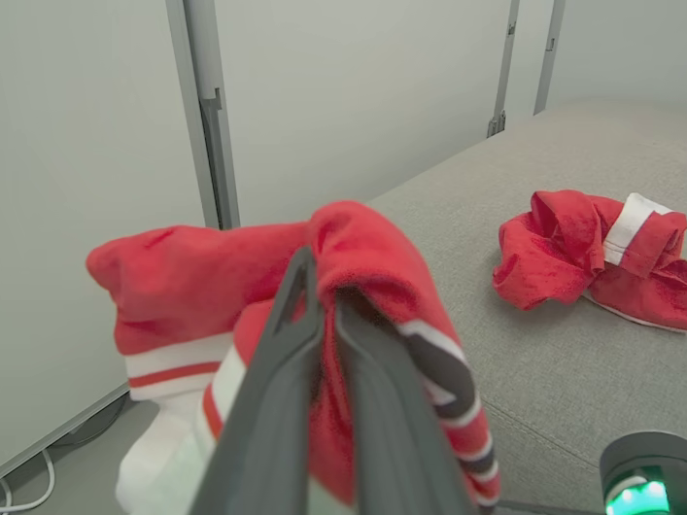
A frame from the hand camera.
The scene depth at the surface at (128, 18) is 583 millimetres.
Measured from the camera, the closer of the surface at (623, 116) and the surface at (279, 240) is the surface at (279, 240).
Of the surface at (541, 127) and the surface at (574, 328), the one nearer the lens is the surface at (574, 328).
The distance from the camera to the surface at (461, 53) is 1245 millimetres.
Measured from the camera, the surface at (361, 150) is 1073 millimetres away.
